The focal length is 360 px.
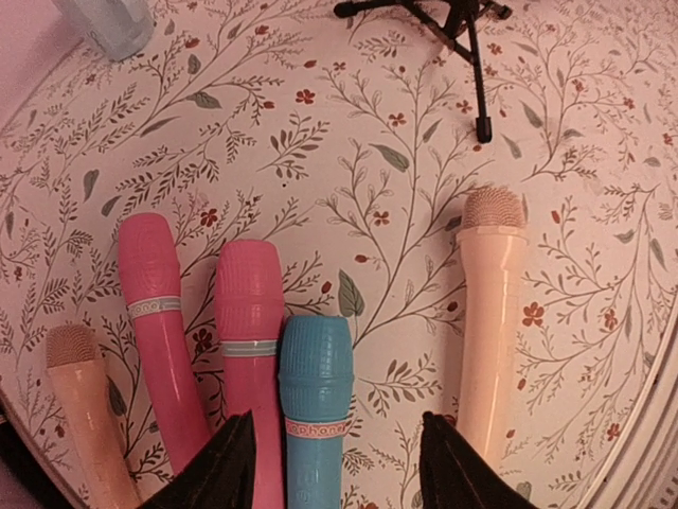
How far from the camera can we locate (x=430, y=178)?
0.26 metres

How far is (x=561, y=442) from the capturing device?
0.21 metres

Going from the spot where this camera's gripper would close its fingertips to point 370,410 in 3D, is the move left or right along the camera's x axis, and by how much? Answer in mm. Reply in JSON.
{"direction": "right", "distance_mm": 22}

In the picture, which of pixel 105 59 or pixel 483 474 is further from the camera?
pixel 105 59

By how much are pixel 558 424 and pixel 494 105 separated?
0.873 ft

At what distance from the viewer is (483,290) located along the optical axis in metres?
0.21

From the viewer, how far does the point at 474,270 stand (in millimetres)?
214

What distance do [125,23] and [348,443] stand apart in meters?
0.41

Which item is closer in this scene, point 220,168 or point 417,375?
point 417,375

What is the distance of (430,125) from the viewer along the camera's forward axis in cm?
27.5

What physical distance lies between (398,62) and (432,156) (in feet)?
0.34

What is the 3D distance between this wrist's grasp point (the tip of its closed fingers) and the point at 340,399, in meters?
0.10

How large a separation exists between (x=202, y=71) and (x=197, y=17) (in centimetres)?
9.4

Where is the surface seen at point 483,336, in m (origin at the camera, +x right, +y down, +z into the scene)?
(0.090, 0.053, 0.204)

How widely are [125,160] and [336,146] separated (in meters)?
0.19

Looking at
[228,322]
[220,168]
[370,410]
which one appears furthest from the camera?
[220,168]

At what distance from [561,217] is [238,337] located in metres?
0.26

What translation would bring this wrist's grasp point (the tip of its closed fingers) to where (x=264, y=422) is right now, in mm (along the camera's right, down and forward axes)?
(-42, 48, 97)

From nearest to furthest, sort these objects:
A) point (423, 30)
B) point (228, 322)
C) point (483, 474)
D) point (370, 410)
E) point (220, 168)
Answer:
point (483, 474)
point (228, 322)
point (370, 410)
point (220, 168)
point (423, 30)

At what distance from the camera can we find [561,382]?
0.22 metres

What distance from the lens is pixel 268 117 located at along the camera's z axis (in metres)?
0.28

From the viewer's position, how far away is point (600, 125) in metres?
0.27

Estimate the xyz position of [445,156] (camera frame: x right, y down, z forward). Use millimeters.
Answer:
(86, -73, 267)

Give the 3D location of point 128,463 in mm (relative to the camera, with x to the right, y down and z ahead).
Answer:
(-158, 164, 212)

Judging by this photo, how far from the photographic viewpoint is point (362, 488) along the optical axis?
0.680 ft

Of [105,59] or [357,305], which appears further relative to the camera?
[105,59]

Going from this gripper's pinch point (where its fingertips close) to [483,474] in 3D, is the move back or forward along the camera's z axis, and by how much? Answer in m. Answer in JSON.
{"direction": "back", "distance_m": 0.033}
